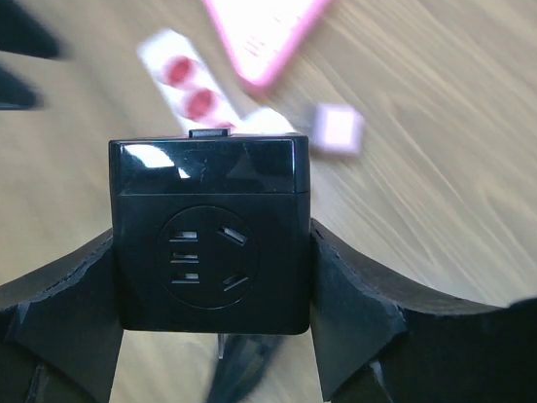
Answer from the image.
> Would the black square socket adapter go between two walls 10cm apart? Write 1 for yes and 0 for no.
1
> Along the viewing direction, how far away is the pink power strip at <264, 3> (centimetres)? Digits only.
35.7
